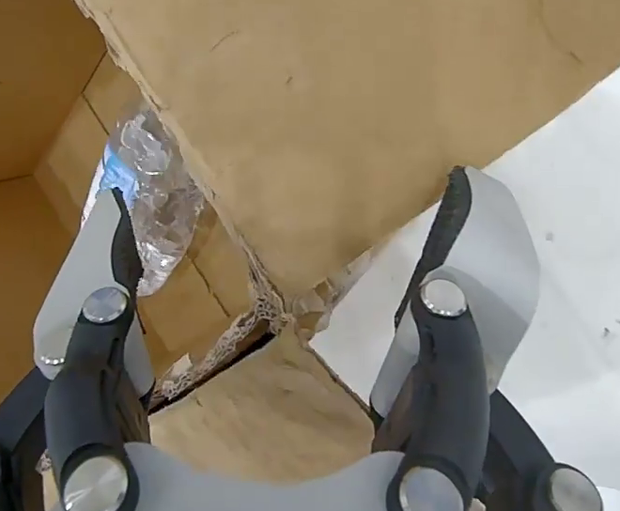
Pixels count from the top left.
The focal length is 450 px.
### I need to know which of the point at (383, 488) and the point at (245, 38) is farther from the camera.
The point at (245, 38)

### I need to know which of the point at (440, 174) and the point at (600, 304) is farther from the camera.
The point at (600, 304)

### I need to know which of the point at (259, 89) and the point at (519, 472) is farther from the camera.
The point at (259, 89)

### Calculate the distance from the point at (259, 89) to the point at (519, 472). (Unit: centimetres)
11.8 cm

